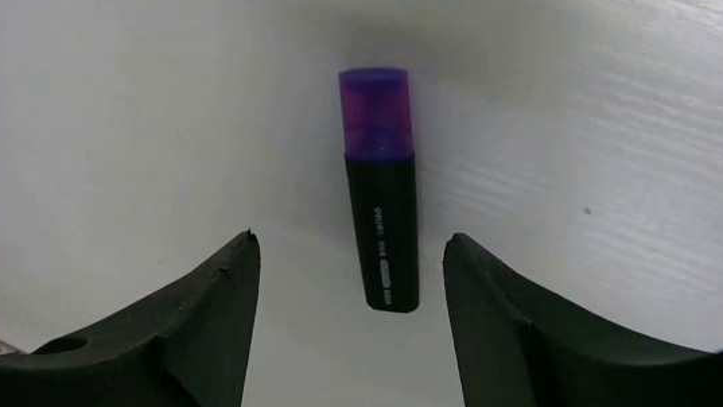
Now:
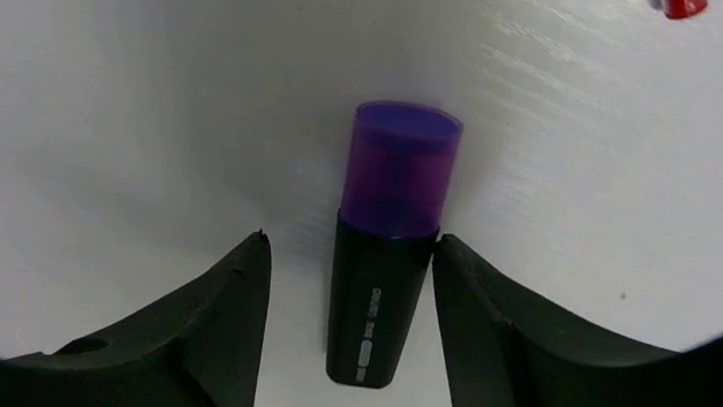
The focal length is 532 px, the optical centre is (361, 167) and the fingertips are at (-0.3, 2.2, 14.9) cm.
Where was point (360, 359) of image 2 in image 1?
[382, 280]
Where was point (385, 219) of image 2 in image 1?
[375, 148]
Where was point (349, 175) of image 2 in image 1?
[344, 120]
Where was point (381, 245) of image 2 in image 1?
[377, 170]
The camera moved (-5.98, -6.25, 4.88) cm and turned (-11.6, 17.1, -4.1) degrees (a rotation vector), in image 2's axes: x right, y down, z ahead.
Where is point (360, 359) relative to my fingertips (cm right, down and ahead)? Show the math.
Match in image 1: (382, 280)
Lens distortion: small
Without the rotation = (382, 280) rotated by (11.6, -17.1, 4.1) degrees = (216, 167)
Parallax in y = 167 − 359 = -192 px
Pixels from centre = 167 − 167 = 0 px
Depth = (focal length × move down − pixels from centre × move ahead) ÷ parallax = (532 × (-6.25) − 0 × 4.88) ÷ (-192) = (-3325 − 0) ÷ (-192) = -3325 ÷ (-192) = 17.3 cm
Right of the camera = (x − centre x) × depth ÷ focal length = (360 − 361) × 17.3 ÷ 532 = 0.0 cm
Down from the camera = (y − centre y) × depth ÷ focal length = (359 − 167) × 17.3 ÷ 532 = 6.2 cm
From the fingertips = (right, down, depth) − fingertips = (0.0, 6.2, 17.3) − (-0.3, 2.2, 14.9) = (0.3, 4.0, 2.4) cm
Would the fingertips close on that exact spot? no
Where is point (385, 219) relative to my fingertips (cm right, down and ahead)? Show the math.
Match in image 1: (375, 148)
Lens distortion: small
Without the rotation = (375, 148) rotated by (11.6, -17.1, 4.1) degrees = (216, 29)
Parallax in y = 29 − 219 = -190 px
Pixels from centre = 29 − 167 = -138 px
Depth = (focal length × move down − pixels from centre × move ahead) ÷ parallax = (532 × (-6.25) − (-138) × 4.88) ÷ (-190) = (-3325 − (-673.44)) ÷ (-190) = -2651.56 ÷ (-190) = 14.0 cm
Right of the camera = (x − centre x) × depth ÷ focal length = (385 − 361) × 14.0 ÷ 532 = 0.6 cm
Down from the camera = (y − centre y) × depth ÷ focal length = (219 − 167) × 14.0 ÷ 532 = 1.4 cm
From the fingertips = (right, down, depth) − fingertips = (0.6, 1.4, 14.0) − (-0.3, 2.2, 14.9) = (0.9, -0.8, -0.9) cm
Would the fingertips close on that exact spot? maybe
